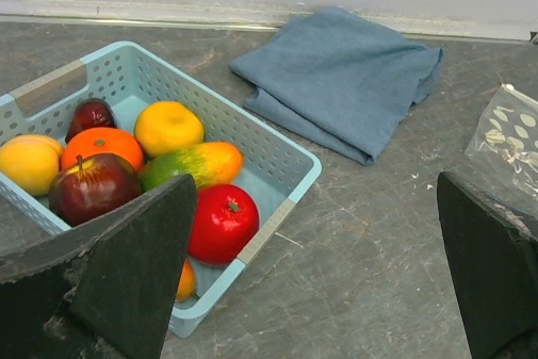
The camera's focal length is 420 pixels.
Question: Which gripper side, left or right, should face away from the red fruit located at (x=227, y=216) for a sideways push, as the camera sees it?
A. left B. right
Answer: B.

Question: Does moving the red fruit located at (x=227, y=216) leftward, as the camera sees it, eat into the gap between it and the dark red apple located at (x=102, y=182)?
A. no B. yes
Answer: B.

